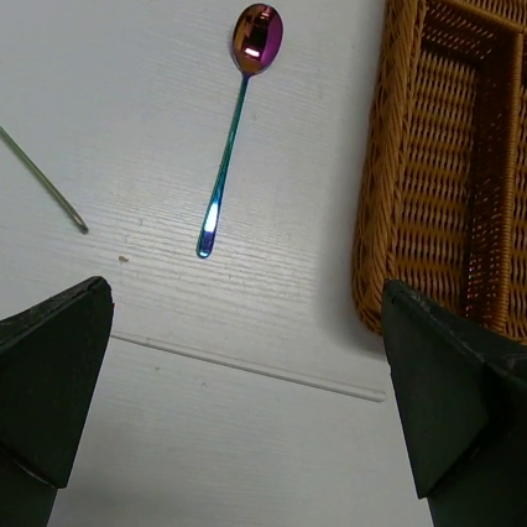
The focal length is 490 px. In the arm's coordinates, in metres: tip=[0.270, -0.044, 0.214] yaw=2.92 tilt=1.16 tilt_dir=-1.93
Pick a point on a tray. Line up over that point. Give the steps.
Tray: at (495, 186)
Spot straight below the gripper: (172, 329)
Offset right in the picture ≈ 0.247 m
Offset up in the picture ≈ 0.114 m
Picture right, in the arm's axes = (cos(yaw), sin(yaw)) = (cos(2.92), sin(2.92)) = (-0.976, 0.220)
Picture up, in the arm's axes = (-sin(yaw), cos(yaw)) = (-0.220, -0.976)
Move = offset right · picture right + offset up · picture up = 0.247 · (-0.976, 0.220) + 0.114 · (-0.220, -0.976) = (-0.266, -0.057) m
Goal = tip + move = (0.270, -0.044) + (-0.266, -0.057) = (0.004, -0.101) m
Length of the move = √((-0.266)² + (-0.057)²) = 0.272 m
Lined up before moving (within 0.02 m)? 0.272 ≥ 0.02, so no
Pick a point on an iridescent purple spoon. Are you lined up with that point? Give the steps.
Iridescent purple spoon: at (259, 29)
Spot straight below the gripper: (172, 329)
Offset right in the picture ≈ 0.055 m
Offset up in the picture ≈ 0.235 m
Picture right, in the arm's axes = (cos(yaw), sin(yaw)) = (cos(2.92), sin(2.92)) = (-0.976, 0.220)
Picture up, in the arm's axes = (-sin(yaw), cos(yaw)) = (-0.220, -0.976)
Move = offset right · picture right + offset up · picture up = 0.055 · (-0.976, 0.220) + 0.235 · (-0.220, -0.976) = (-0.105, -0.217) m
Goal = tip + move = (0.270, -0.044) + (-0.105, -0.217) = (0.165, -0.261) m
Length of the move = √((-0.105)² + (-0.217)²) = 0.241 m
Lined up (within 0.02 m)? 0.241 ≥ 0.02, so no
